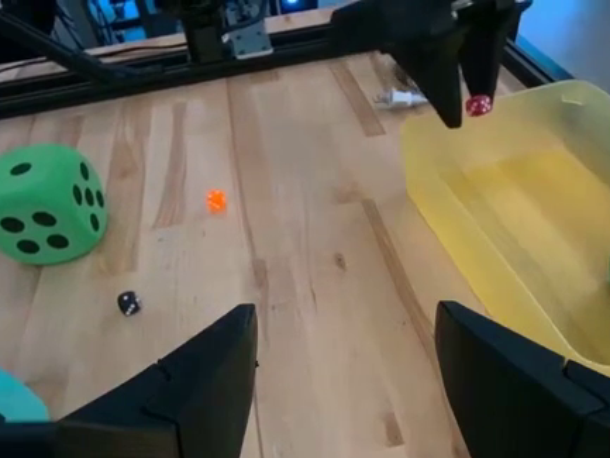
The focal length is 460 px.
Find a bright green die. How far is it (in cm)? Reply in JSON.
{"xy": [38, 189], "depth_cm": 36.0}
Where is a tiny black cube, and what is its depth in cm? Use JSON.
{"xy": [128, 302], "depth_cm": 36.0}
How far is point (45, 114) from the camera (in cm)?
60.6
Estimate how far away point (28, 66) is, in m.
0.690
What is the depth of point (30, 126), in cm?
58.9
